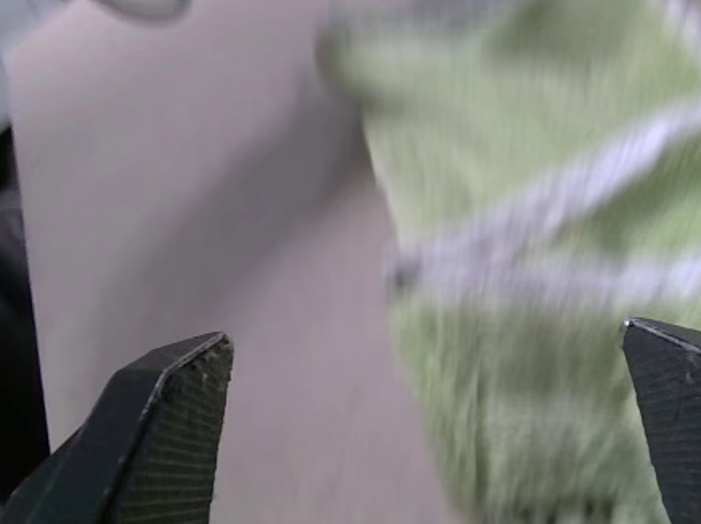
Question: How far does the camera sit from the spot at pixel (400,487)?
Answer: 16.6 centimetres

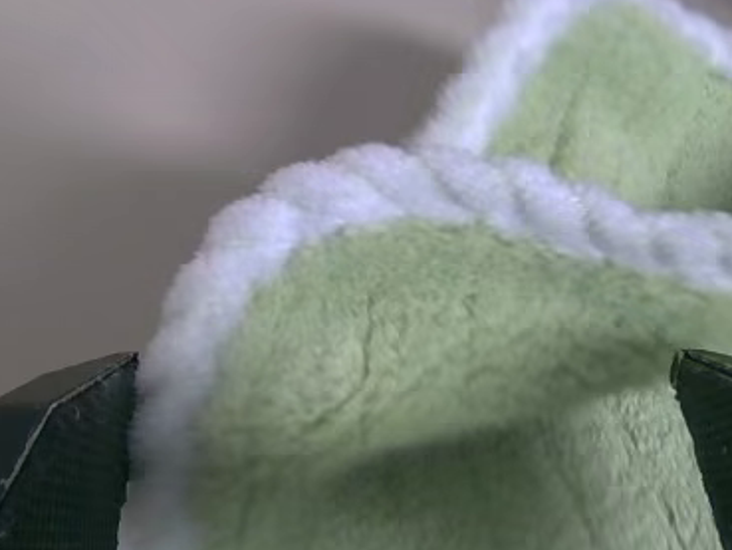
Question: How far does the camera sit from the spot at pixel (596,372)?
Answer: 10.5 centimetres

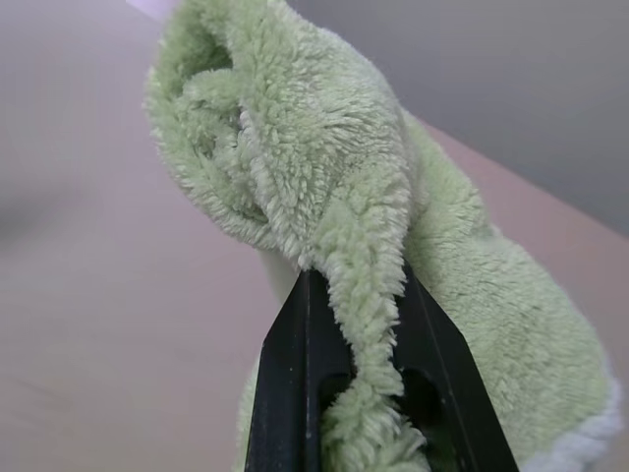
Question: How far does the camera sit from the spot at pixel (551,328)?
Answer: 10.6 centimetres

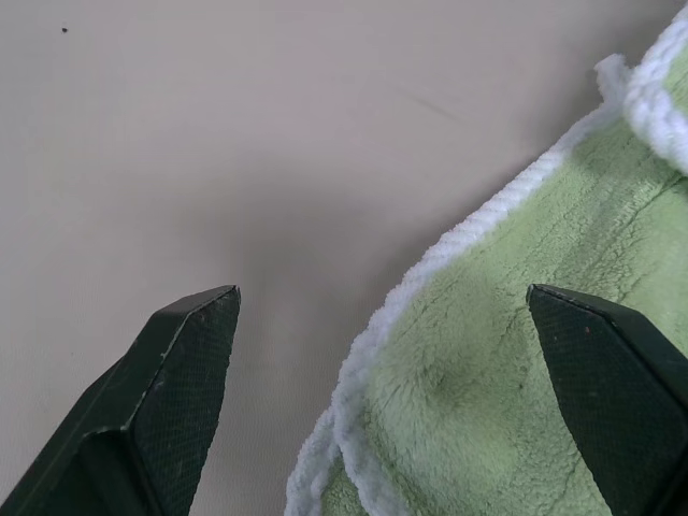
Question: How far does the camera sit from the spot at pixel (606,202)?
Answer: 13.5 centimetres

